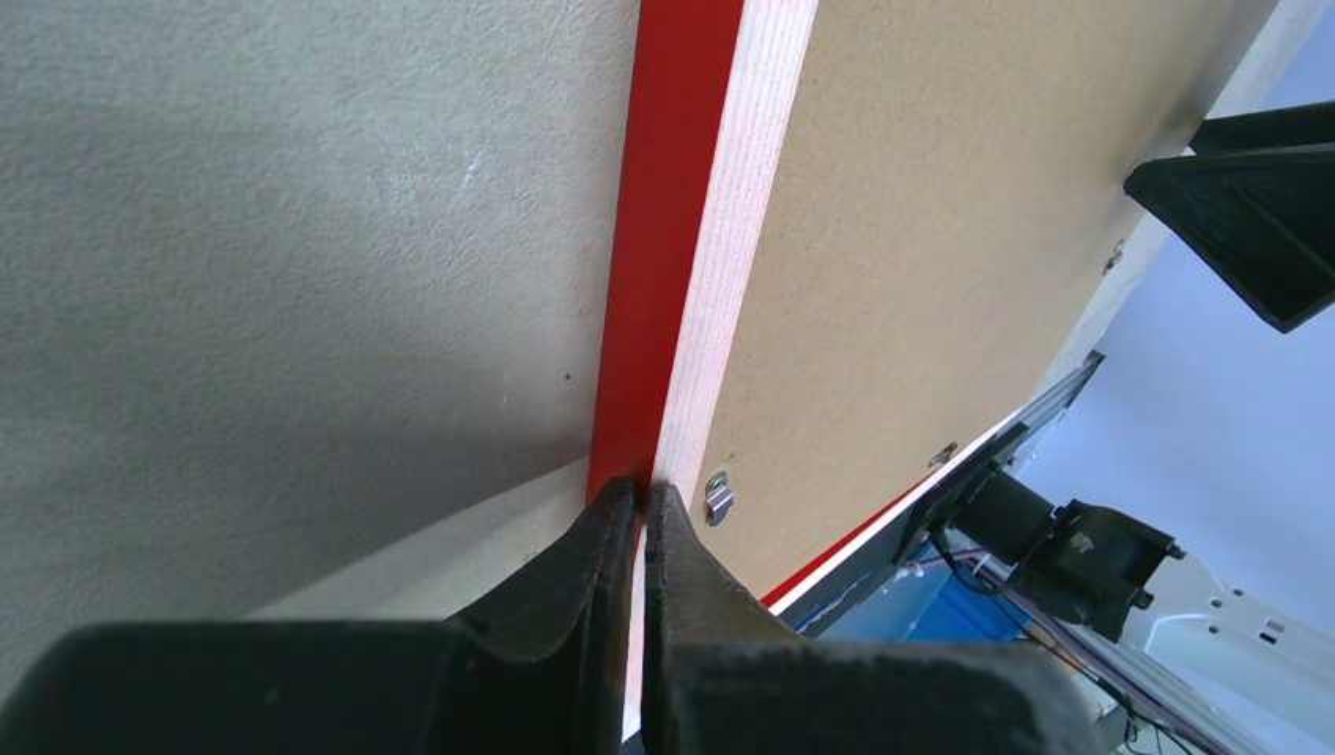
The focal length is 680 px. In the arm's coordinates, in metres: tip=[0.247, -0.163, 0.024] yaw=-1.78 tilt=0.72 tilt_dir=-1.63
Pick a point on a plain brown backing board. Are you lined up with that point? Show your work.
Plain brown backing board: at (984, 109)
Spot straight below the gripper: (605, 459)
Gap right in the image ≈ 0.131 m
Gap up in the image ≈ 0.050 m
Image right, in the arm's axes = (cos(yaw), sin(yaw)) = (cos(-1.78), sin(-1.78)) = (-0.208, -0.978)
Image up, in the arm's axes = (-sin(yaw), cos(yaw)) = (0.978, -0.208)
Move = gap right × image right + gap up × image up = 0.131 × (-0.208, -0.978) + 0.050 × (0.978, -0.208) = (0.022, -0.139) m
Target = tip + move = (0.247, -0.163) + (0.022, -0.139) = (0.269, -0.302) m
Length of the move = √(0.022² + (-0.139)²) = 0.141 m
Lined up (within 0.02 m)? 0.141 ≥ 0.02, so no
